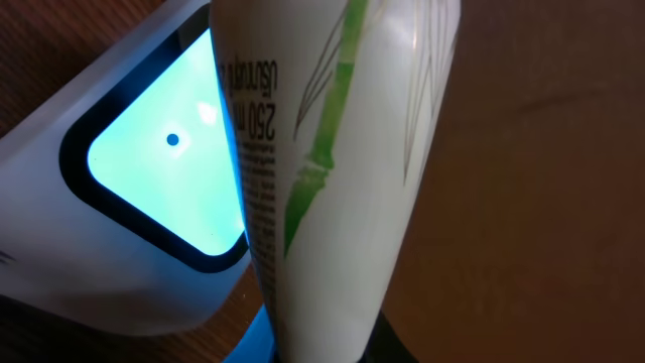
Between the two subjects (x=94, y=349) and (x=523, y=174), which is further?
(x=523, y=174)

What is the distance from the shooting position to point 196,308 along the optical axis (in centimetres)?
12.6

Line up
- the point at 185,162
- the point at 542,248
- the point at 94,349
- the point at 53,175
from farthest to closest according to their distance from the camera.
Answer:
1. the point at 542,248
2. the point at 94,349
3. the point at 185,162
4. the point at 53,175

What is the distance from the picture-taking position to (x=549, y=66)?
171 millimetres

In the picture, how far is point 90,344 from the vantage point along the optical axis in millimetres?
141

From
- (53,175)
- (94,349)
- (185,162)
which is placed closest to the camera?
(53,175)

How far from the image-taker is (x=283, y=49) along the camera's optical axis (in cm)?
5.4

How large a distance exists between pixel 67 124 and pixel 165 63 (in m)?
0.04

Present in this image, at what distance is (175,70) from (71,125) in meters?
0.04

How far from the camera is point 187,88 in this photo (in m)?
0.11

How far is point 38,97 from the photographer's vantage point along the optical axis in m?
0.14

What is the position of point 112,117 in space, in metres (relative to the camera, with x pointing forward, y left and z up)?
(0.098, 0.063, 0.019)

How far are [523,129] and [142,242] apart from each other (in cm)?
21.0

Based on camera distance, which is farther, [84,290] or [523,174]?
[523,174]

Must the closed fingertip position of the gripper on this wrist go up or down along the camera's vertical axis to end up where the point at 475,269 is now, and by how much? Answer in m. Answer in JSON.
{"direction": "down", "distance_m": 0.043}

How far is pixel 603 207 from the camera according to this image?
0.696 feet

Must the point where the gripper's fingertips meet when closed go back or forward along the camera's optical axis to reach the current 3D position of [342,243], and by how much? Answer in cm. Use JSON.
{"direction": "back", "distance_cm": 3.6}

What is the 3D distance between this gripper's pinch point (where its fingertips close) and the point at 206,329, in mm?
125

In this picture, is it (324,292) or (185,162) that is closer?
(324,292)

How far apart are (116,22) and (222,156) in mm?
117

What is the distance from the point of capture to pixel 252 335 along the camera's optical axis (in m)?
0.06

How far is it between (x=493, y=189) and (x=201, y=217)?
0.20m

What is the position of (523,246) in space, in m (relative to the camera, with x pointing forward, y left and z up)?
(0.251, -0.158, -0.051)

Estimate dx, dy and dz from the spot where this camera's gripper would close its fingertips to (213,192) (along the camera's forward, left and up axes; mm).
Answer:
(29, 40, 30)

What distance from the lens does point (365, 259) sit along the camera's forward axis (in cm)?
6.1

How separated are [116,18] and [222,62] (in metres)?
0.16

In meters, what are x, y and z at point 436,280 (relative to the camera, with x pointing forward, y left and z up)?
(0.309, -0.112, -0.096)
